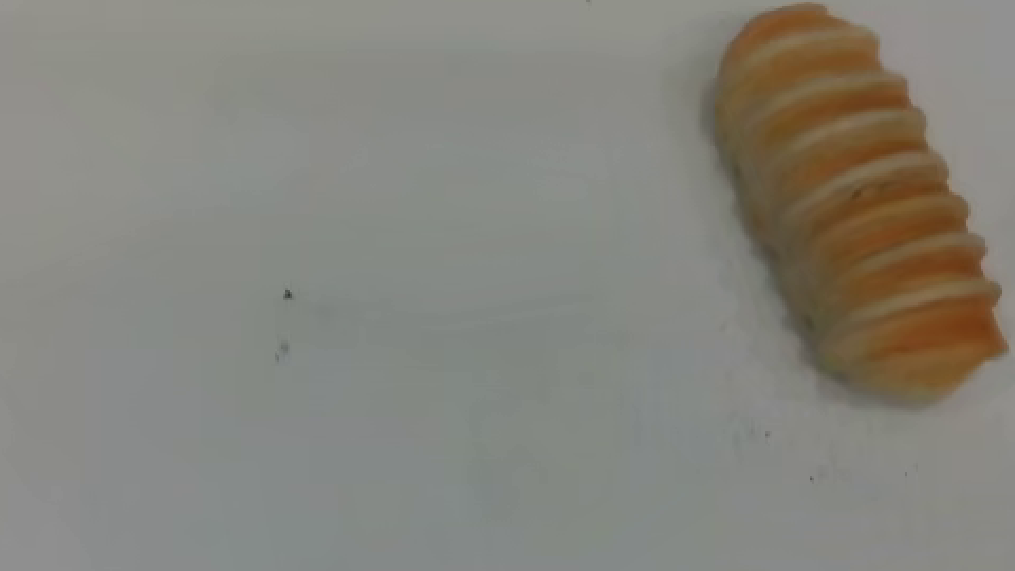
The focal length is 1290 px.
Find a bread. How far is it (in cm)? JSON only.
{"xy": [855, 212], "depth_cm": 42.2}
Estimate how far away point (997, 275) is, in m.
0.462
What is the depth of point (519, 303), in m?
0.459
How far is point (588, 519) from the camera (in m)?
0.435
